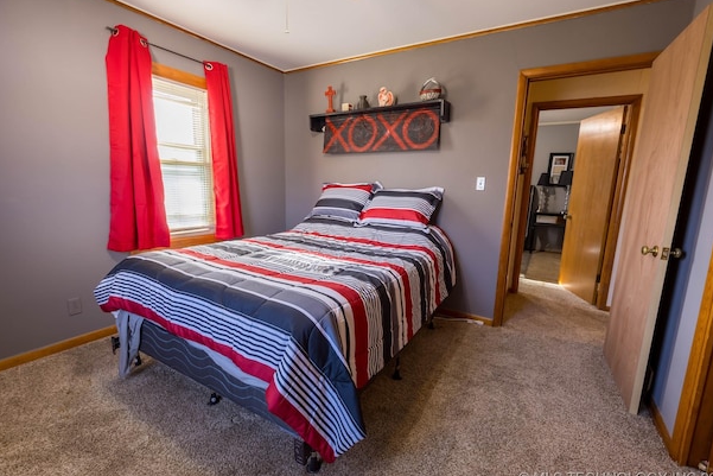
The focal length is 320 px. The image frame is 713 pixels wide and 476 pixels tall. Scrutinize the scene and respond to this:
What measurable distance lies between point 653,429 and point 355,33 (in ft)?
10.4

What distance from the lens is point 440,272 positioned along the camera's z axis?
238cm

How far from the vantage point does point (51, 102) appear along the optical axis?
2019mm

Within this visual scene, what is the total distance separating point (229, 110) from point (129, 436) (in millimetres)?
2570

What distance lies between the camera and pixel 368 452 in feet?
4.66

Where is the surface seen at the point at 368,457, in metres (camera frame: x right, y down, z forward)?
(0.05, 0.95, 1.40)

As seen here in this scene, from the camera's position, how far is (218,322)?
4.44ft

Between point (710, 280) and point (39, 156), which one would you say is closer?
point (710, 280)

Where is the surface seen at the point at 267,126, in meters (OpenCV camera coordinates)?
(-0.95, -1.19, 3.48)

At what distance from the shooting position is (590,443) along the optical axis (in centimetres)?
151

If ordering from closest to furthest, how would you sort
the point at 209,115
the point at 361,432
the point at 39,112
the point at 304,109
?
the point at 361,432
the point at 39,112
the point at 209,115
the point at 304,109

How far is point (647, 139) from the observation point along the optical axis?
6.29ft

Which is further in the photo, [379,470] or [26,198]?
[26,198]

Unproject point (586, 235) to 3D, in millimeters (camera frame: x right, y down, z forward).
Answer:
(2458, -25, 3474)

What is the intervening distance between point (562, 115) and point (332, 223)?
14.9ft

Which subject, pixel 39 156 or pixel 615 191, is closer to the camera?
pixel 39 156

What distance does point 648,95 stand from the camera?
205 cm

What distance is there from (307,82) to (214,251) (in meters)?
2.28

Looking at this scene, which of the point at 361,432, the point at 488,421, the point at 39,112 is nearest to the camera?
the point at 361,432

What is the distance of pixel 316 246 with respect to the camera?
2284 mm

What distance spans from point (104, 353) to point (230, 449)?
4.54 ft

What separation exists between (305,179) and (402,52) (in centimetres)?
159

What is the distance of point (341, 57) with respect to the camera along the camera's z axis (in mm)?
3151
